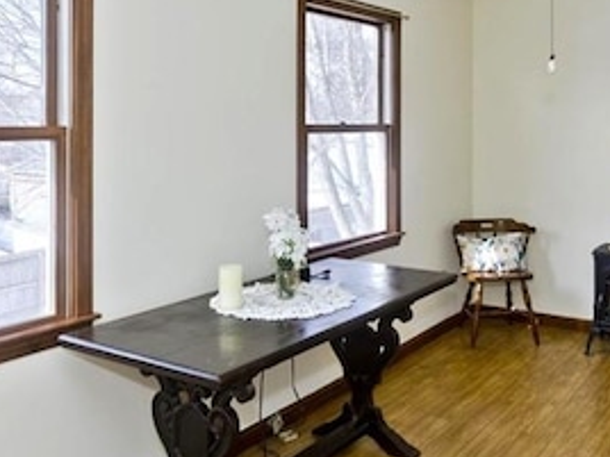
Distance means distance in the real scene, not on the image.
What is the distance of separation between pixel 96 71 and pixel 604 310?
343cm

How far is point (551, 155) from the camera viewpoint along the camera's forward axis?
15.9 feet

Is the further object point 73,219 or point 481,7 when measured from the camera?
point 481,7

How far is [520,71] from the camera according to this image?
16.1ft

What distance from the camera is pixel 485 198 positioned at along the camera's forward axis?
525 cm

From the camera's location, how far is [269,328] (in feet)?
8.70

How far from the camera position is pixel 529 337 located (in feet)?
15.8

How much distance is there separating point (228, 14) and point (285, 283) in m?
1.25

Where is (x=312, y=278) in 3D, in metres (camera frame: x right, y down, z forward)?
(0.06, 0.23, 3.40)

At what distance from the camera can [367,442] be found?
3.45m

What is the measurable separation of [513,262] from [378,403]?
1498 mm

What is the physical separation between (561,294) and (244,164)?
2829 mm

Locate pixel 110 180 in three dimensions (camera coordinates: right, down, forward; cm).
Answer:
(-72, -20, 278)

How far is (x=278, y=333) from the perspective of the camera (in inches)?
102

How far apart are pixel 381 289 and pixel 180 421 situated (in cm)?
101

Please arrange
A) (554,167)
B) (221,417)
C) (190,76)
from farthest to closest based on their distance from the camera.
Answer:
(554,167)
(190,76)
(221,417)

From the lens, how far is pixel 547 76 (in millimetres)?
4781

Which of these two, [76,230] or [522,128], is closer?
[76,230]

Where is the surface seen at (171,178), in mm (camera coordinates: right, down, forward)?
(-538, -224, 3013)

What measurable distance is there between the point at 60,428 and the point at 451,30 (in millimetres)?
3594

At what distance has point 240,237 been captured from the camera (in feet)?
11.1

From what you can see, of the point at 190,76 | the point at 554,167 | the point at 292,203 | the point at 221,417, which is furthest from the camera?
the point at 554,167

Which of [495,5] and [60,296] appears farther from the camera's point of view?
[495,5]
